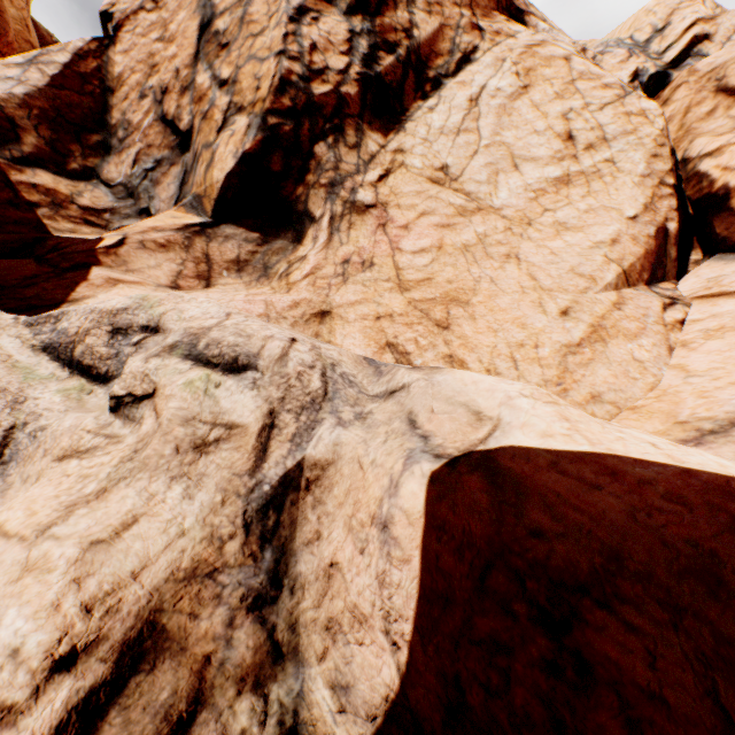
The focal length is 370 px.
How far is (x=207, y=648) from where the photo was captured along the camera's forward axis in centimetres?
284

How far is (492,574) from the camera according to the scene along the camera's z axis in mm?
1955

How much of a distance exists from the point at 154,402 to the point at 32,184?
14.6 meters

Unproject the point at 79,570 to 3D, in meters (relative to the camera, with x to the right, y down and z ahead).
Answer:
(-2.01, 1.42, 2.57)

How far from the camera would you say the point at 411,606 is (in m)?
2.27

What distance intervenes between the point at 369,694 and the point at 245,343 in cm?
338

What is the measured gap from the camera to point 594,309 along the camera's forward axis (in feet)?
29.7

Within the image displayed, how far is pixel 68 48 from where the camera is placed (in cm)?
1504

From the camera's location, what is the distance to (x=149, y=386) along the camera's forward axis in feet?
14.7

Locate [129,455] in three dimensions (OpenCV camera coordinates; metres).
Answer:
(-2.36, 0.87, 3.63)

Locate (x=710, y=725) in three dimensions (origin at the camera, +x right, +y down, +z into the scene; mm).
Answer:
(1110, 1159, 1190)

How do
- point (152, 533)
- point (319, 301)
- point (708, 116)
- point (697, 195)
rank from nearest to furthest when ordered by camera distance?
point (152, 533), point (319, 301), point (697, 195), point (708, 116)

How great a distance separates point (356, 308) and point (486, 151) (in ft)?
26.8

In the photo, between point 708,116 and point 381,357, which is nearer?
point 381,357

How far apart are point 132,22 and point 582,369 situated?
22.5 meters

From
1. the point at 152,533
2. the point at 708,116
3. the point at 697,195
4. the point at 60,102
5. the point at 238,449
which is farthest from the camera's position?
the point at 60,102

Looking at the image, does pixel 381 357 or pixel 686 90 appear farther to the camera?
pixel 686 90

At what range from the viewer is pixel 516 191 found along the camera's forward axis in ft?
40.4

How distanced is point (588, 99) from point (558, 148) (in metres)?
2.64

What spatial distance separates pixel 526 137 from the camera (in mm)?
13078

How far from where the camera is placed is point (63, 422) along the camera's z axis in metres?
4.79

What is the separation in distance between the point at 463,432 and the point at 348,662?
183 cm

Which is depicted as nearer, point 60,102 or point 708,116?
point 708,116
